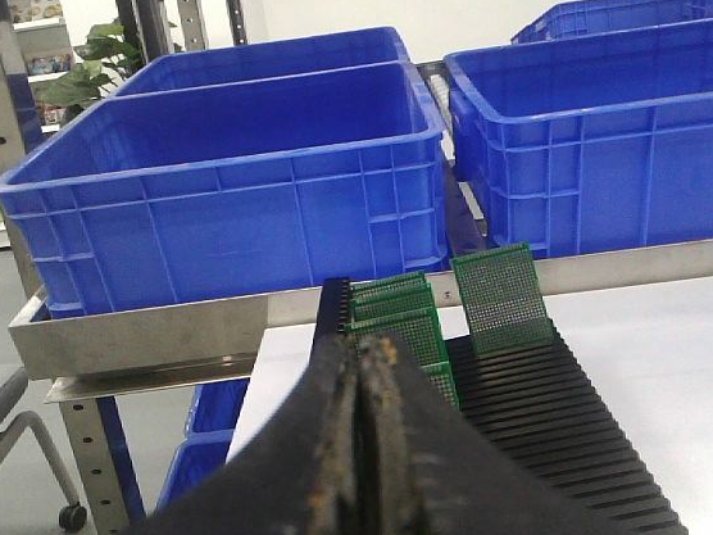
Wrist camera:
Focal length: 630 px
Q1. Give me the depth of the spot at pixel [568, 458].
A1. ~358 mm.

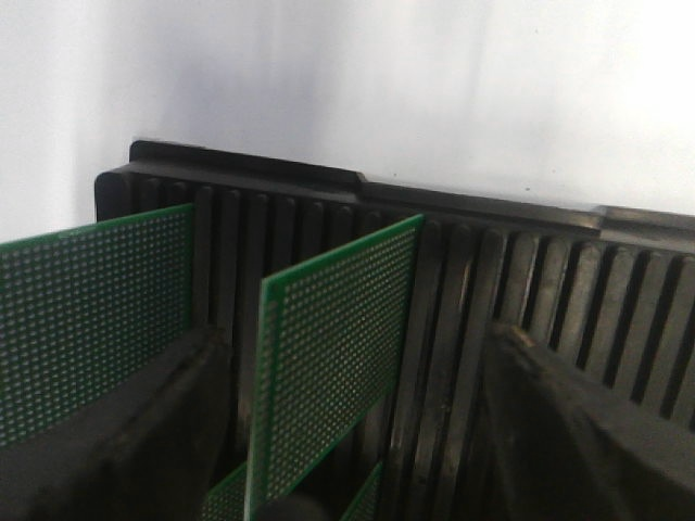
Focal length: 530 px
Q2. Give me the depth of the spot at pixel [390, 424].
A2. ~188 mm.

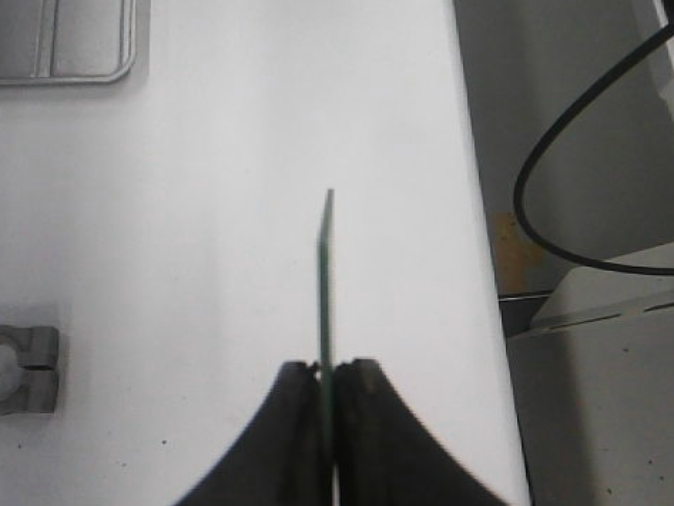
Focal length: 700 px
Q3. Give me the depth of the spot at pixel [321, 364].
A3. ~117 mm.

